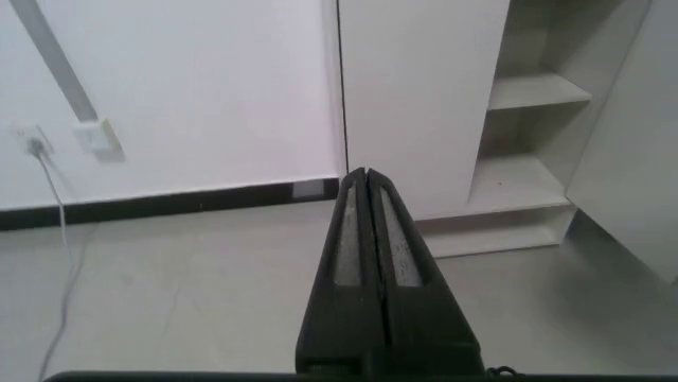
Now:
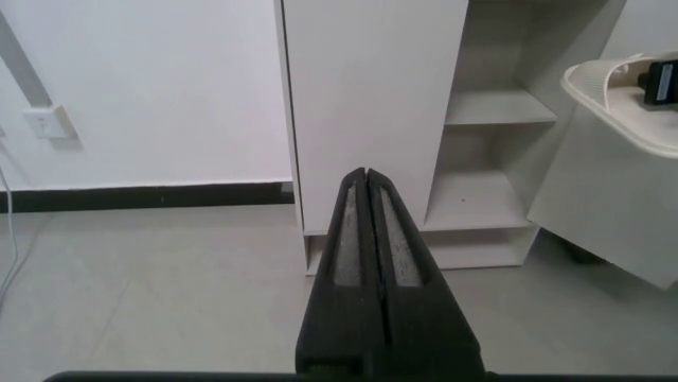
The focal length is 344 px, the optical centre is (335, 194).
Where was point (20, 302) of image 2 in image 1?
[82, 309]
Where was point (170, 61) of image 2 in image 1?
[209, 68]
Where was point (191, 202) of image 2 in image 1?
[230, 204]
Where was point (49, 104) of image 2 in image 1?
[95, 119]
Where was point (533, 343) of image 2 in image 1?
[581, 317]
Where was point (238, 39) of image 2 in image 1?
[275, 43]
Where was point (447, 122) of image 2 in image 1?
[489, 108]
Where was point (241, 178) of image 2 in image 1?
[277, 178]
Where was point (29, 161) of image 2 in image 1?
[75, 175]
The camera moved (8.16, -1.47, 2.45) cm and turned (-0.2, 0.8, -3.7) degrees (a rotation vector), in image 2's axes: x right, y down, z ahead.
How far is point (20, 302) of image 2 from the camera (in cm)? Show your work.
Same point in image 1: (82, 309)
Lens distortion: small
Without the rotation = (82, 309) rotated by (0.2, -0.8, 3.7) degrees = (68, 292)
Parallax in x = 68 - 20 = 48 px
Pixels from centre = 68 - 335 = -267 px
Depth = (focal length * move right - pixels from centre * move ahead) / parallax = (344 * 8.16 - (-267) * 2.45) / 48 = (2807.04 - (-654.15)) / 48 = 3461.19 / 48 = 72.1 cm
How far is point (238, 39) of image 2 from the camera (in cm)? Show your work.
Same point in image 1: (275, 43)
Lens distortion: small
Without the rotation = (275, 43) rotated by (0.2, -0.8, 3.7) degrees = (280, 37)
Parallax in x = 280 - 238 = 42 px
Pixels from centre = 280 - 335 = -55 px
Depth = (focal length * move right - pixels from centre * move ahead) / parallax = (344 * 8.16 - (-55) * 2.45) / 42 = (2807.04 - (-134.75)) / 42 = 2941.79 / 42 = 70.0 cm
